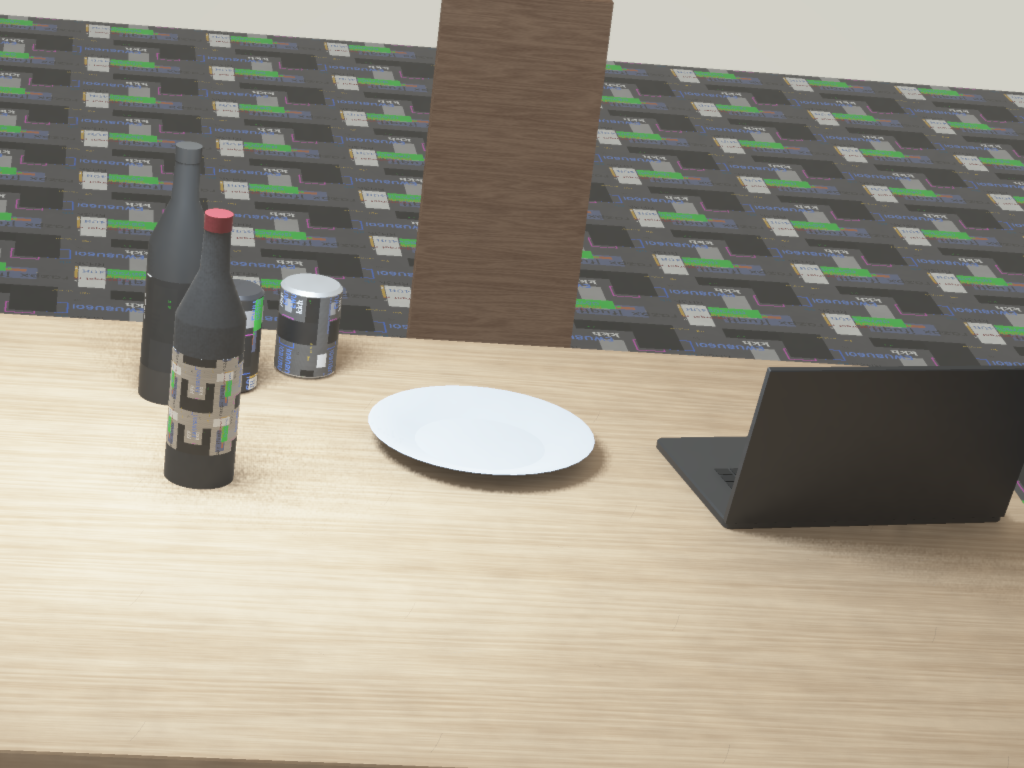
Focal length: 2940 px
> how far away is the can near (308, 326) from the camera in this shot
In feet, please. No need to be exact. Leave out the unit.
11
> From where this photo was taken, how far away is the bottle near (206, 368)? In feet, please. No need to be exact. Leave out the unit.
10
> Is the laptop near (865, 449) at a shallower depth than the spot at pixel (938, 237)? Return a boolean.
true
